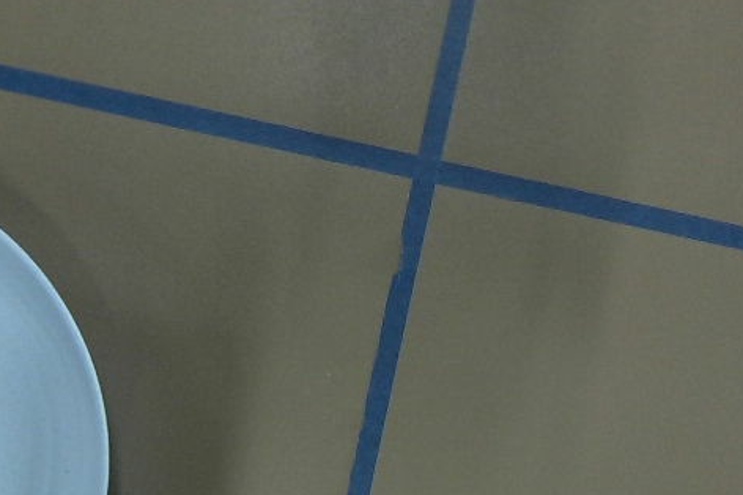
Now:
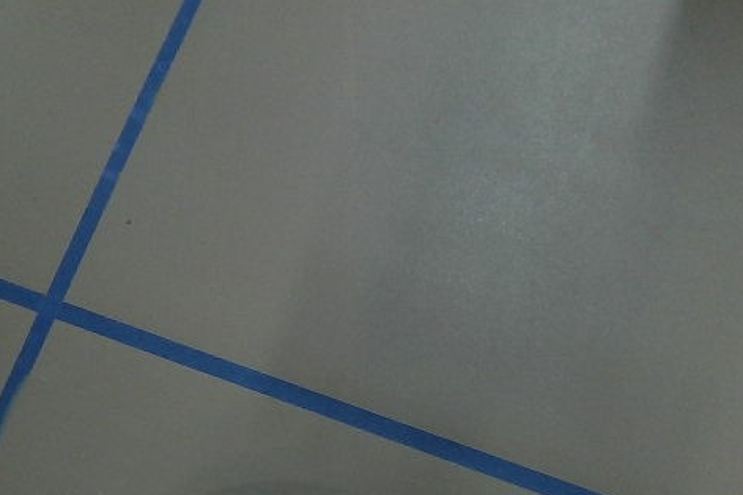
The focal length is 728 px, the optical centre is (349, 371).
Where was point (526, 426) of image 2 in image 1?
[83, 31]
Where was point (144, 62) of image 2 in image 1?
out of view
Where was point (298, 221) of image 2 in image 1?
out of view
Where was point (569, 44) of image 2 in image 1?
out of view
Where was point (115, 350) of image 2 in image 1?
out of view
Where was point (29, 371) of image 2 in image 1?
out of view
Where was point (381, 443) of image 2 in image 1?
out of view
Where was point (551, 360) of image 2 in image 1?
out of view
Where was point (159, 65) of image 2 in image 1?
out of view
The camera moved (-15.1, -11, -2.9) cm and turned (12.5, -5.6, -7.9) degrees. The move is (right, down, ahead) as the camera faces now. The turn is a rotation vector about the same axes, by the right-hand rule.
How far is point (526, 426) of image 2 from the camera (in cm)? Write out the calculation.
In image 1: (83, 31)
Lens distortion: small
With the camera's turn undone = (83, 31) rotated by (-12.5, 5.6, 7.9) degrees = (211, 190)
Shift in x = 211 − 526 = -315 px
Pixels from centre = 211 − 349 = -138 px
Depth = (focal length × move right − pixels from centre × move ahead) / shift = (728 × (-15.1) − (-138) × (-2.9)) / (-315) = (-10992.8 − 400.2) / (-315) = -11393 / (-315) = 36.2 cm
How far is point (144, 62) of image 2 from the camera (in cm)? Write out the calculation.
In image 1: out of view, so can't triangulate
Estimated depth ≈ 40.3 cm
